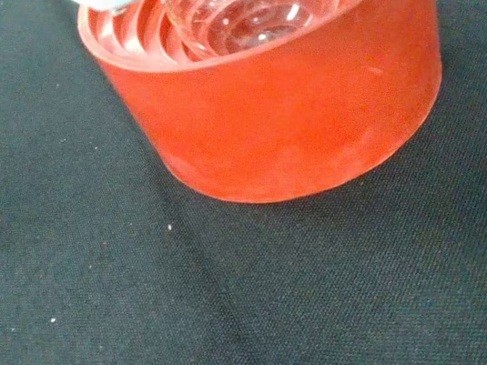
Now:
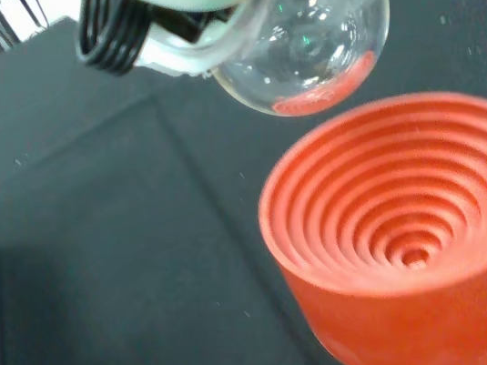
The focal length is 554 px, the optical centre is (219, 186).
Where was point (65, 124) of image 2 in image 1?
out of view
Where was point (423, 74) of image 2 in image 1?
out of view
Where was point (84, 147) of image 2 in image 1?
out of view
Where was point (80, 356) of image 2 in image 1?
out of view
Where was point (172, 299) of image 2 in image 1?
[12, 137]
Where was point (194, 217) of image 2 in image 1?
[50, 50]
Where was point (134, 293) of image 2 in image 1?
out of view
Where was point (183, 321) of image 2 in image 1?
[21, 159]
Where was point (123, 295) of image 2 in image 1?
out of view
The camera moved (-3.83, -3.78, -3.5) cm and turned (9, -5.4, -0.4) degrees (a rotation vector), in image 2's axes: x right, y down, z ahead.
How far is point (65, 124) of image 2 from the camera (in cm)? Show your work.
Match in image 1: out of view, so can't triangulate
Depth ≈ 46.5 cm
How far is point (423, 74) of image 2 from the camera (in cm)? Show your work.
Match in image 1: out of view, so can't triangulate
Depth ≈ 31.4 cm
